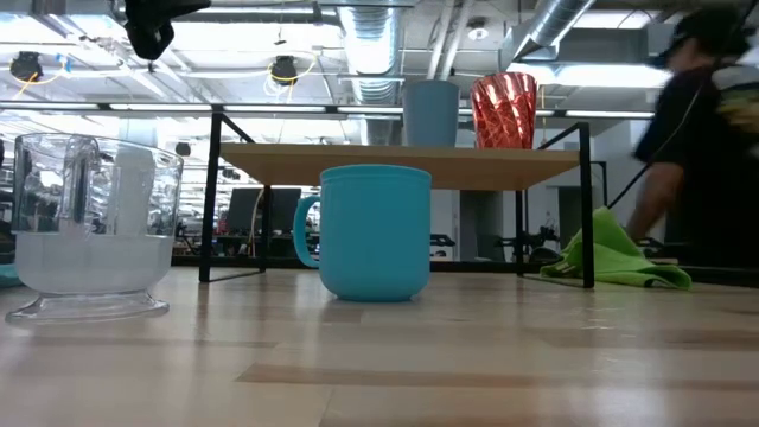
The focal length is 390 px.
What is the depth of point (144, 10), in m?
0.417
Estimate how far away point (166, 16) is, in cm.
42.5
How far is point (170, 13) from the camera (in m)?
0.424
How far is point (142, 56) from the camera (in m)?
0.461
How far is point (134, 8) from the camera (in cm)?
42.4
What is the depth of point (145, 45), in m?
0.448
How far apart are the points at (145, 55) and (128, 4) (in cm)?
5.5
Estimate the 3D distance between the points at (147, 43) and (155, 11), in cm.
4.4
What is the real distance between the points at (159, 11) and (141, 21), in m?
0.032
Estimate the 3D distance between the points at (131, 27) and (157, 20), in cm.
3.9
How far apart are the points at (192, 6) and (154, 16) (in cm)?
4.2
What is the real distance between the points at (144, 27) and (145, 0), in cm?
2.9
